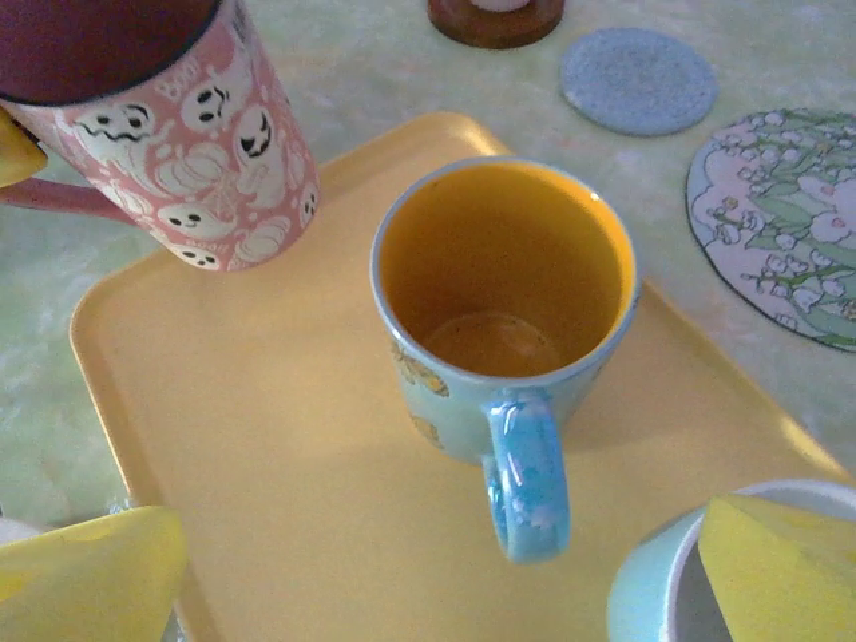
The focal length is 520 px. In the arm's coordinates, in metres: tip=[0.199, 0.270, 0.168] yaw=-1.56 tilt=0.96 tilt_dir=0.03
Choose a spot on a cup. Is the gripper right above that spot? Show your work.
Cup: pixel (194, 154)
Where the gripper would land: (454, 581)
Error right in the picture ≈ -0.085 m
Error up in the picture ≈ 0.128 m
Picture right, in the arm's axes = (cos(yaw), sin(yaw)) = (cos(-1.56), sin(-1.56)) = (0.011, -1.000)
Picture up, in the arm's axes = (-sin(yaw), cos(yaw)) = (1.000, 0.011)
Move = error right × picture right + error up × picture up = -0.085 × (0.011, -1.000) + 0.128 × (1.000, 0.011) = (0.127, 0.086) m
Target = tip + move = (0.199, 0.270) + (0.127, 0.086) = (0.326, 0.356) m
Length of the move = √(0.127² + 0.086²) = 0.153 m
Lined up (within 0.02 m)? 0.153 ≥ 0.02, so no
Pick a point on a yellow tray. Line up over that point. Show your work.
Yellow tray: pixel (250, 407)
Where the gripper would land: (454, 581)
Error right in the picture ≈ -0.100 m
Error up in the picture ≈ 0.082 m
Picture right, in the arm's axes = (cos(yaw), sin(yaw)) = (cos(-1.56), sin(-1.56)) = (0.011, -1.000)
Picture up, in the arm's axes = (-sin(yaw), cos(yaw)) = (1.000, 0.011)
Move = error right × picture right + error up × picture up = -0.100 × (0.011, -1.000) + 0.082 × (1.000, 0.011) = (0.081, 0.101) m
Target = tip + move = (0.199, 0.270) + (0.081, 0.101) = (0.280, 0.371) m
Length of the move = √(0.081² + 0.101²) = 0.129 m
Lined up already (within 0.02 m)? 0.129 ≥ 0.02, so no
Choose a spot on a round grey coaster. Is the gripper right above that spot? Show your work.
Round grey coaster: pixel (634, 80)
Where the gripper would land: (454, 581)
Error right in the picture ≈ 0.137 m
Error up in the picture ≈ 0.310 m
Picture right, in the arm's axes = (cos(yaw), sin(yaw)) = (cos(-1.56), sin(-1.56)) = (0.011, -1.000)
Picture up, in the arm's axes = (-sin(yaw), cos(yaw)) = (1.000, 0.011)
Move = error right × picture right + error up × picture up = 0.137 × (0.011, -1.000) + 0.310 × (1.000, 0.011) = (0.312, -0.134) m
Target = tip + move = (0.199, 0.270) + (0.312, -0.134) = (0.511, 0.136) m
Length of the move = √(0.312² + (-0.134)²) = 0.340 m
Lined up (within 0.02 m)? 0.340 ≥ 0.02, so no
